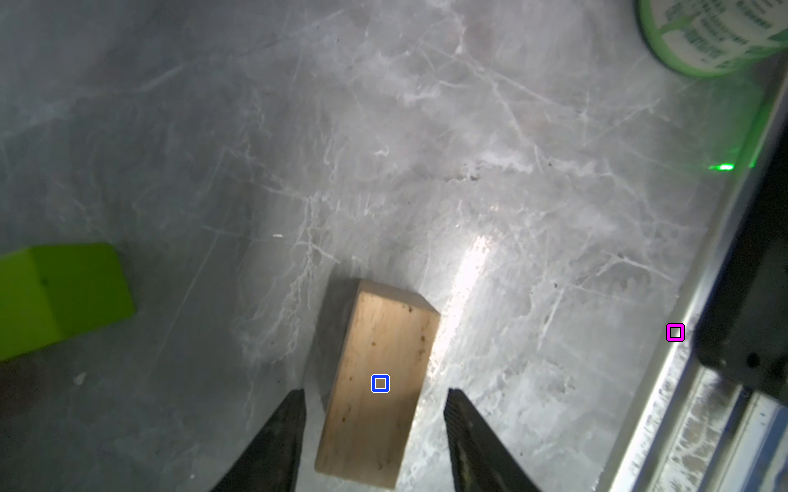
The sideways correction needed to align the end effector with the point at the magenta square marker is 0.134 m right.
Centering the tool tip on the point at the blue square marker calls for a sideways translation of 0.002 m left.
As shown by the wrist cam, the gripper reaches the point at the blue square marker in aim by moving up.
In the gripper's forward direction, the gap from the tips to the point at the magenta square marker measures 0.034 m.
